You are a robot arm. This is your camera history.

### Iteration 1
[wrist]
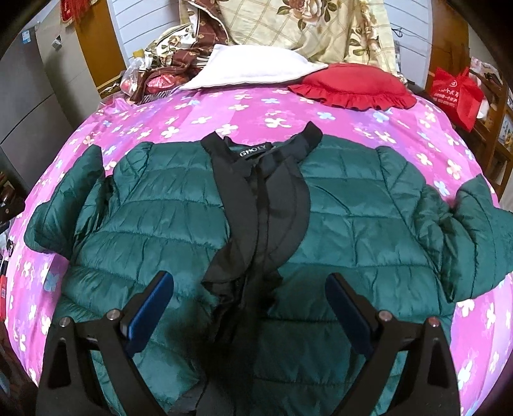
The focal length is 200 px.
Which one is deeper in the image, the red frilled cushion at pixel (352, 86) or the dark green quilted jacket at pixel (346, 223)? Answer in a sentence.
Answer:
For the dark green quilted jacket at pixel (346, 223) versus the red frilled cushion at pixel (352, 86), the deeper object is the red frilled cushion.
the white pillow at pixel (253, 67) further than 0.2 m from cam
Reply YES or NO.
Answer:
YES

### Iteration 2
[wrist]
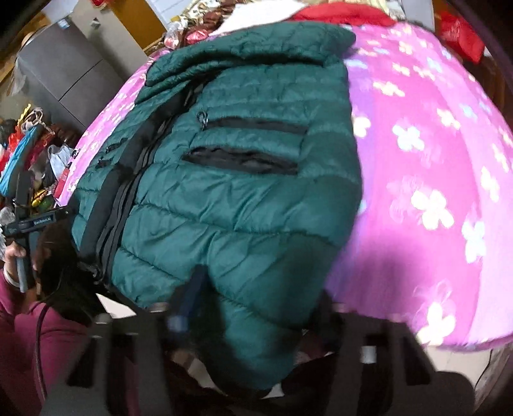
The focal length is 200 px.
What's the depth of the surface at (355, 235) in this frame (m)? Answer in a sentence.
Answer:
The camera sees the surface at (355, 235) at a depth of 0.123 m.
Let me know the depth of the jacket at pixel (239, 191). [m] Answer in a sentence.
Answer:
In camera coordinates, the jacket at pixel (239, 191) has a depth of 0.129 m.
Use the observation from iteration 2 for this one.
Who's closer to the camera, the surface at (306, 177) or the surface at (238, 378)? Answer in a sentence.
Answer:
In the depth comparison of the surface at (306, 177) and the surface at (238, 378), the closer one is the surface at (238, 378).
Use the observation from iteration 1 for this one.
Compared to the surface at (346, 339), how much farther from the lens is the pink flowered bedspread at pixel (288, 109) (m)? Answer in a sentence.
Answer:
The camera's distance to the pink flowered bedspread at pixel (288, 109) is greater than its distance to the surface at (346, 339) by 0.253 m.
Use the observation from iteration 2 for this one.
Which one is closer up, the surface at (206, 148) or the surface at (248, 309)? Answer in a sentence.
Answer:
Between the surface at (206, 148) and the surface at (248, 309), the lens is nearest to the surface at (248, 309).
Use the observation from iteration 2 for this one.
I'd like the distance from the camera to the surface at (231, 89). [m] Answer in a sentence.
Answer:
In camera coordinates, the surface at (231, 89) has a depth of 0.214 m.
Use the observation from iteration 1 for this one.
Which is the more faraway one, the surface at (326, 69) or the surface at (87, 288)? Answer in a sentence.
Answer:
Of the surface at (326, 69) and the surface at (87, 288), the camera is farther from the surface at (326, 69).
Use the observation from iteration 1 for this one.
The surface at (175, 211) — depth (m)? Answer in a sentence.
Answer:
The distance between the lens and the surface at (175, 211) is 0.202 m.
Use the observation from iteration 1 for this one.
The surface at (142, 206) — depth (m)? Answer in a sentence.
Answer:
Seen from the camera, the surface at (142, 206) lies at a depth of 0.212 m.
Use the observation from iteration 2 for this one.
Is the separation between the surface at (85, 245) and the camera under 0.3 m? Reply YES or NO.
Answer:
YES
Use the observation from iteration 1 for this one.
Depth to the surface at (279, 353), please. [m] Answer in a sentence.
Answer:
The surface at (279, 353) appears at a camera distance of 0.113 m.
